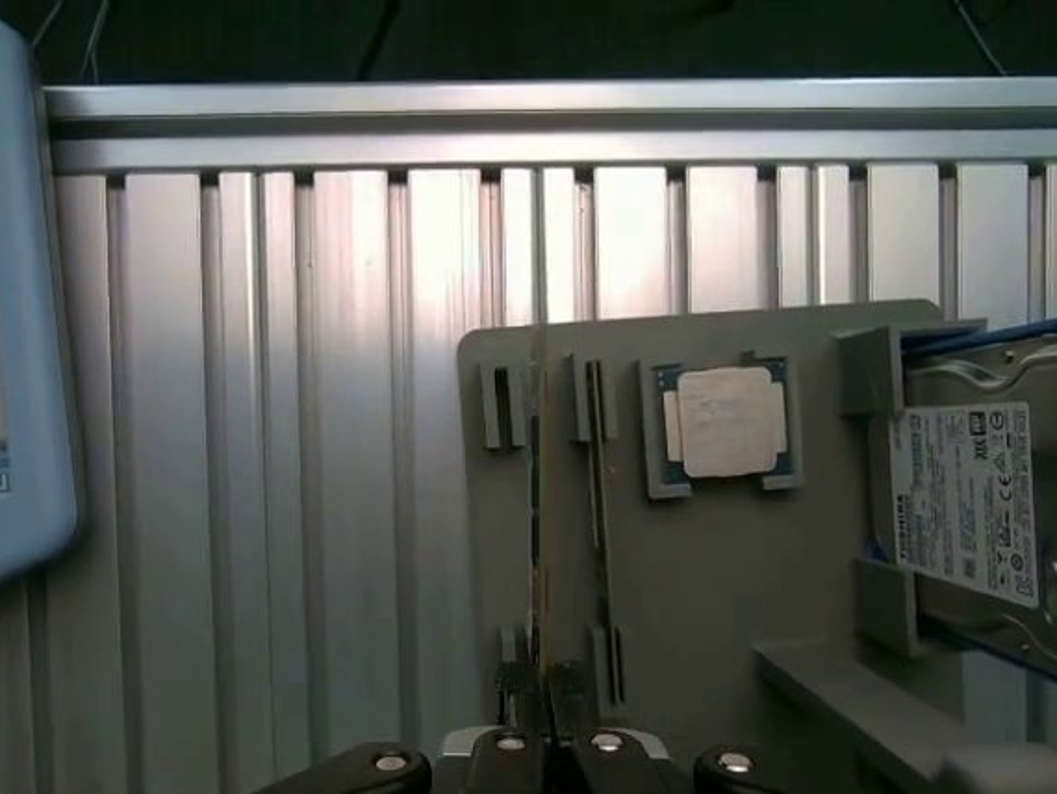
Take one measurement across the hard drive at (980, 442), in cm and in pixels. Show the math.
Real size ≈ 10.3 cm
Edge pixels: (980, 334), (980, 644)
Apparent size = 644 - 334 = 310 px
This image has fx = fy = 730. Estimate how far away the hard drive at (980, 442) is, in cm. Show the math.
Depth = focal length · real size / apparent size = 730 · 10.3 / 310 = 24.3 cm
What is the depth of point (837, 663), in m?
0.29
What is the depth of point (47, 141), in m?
0.29
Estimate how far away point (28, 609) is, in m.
0.31
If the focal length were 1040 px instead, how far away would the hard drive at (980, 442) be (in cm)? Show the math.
Depth = focal length · real size / apparent size = 1040 · 10.3 / 310 = 34.6 cm
